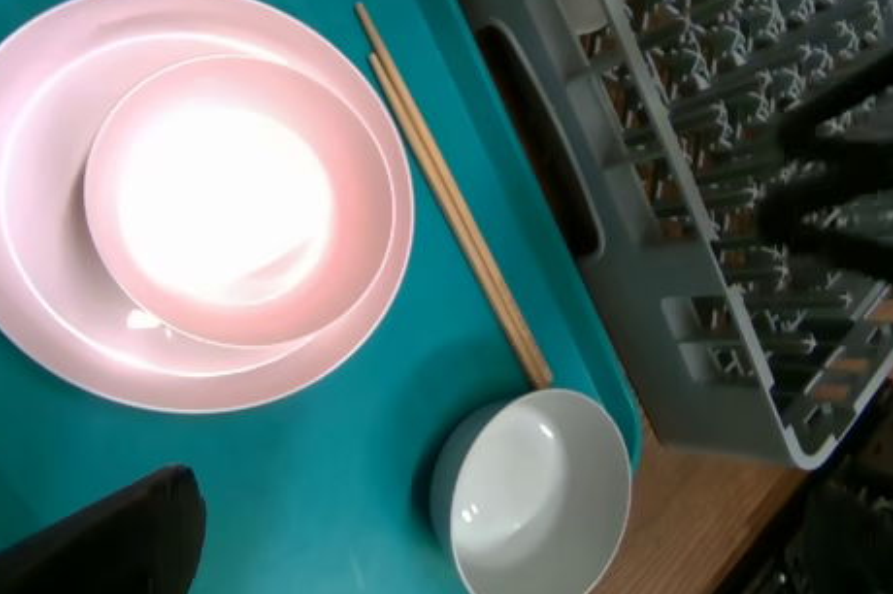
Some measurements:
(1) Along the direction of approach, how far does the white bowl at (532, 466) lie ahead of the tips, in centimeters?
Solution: 22.1cm in the pointing direction.
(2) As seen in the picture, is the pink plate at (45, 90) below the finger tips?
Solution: No.
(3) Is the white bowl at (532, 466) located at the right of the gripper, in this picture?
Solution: yes
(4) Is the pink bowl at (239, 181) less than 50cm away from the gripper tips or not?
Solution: yes
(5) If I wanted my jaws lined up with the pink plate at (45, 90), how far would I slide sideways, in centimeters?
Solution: About 18.4cm left, I think.
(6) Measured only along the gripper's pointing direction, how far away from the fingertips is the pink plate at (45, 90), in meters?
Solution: 0.186m in the pointing direction.
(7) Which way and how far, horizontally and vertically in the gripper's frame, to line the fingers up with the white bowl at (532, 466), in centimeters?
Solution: It's 1.6cm right and 19.8cm down in the gripper's frame.
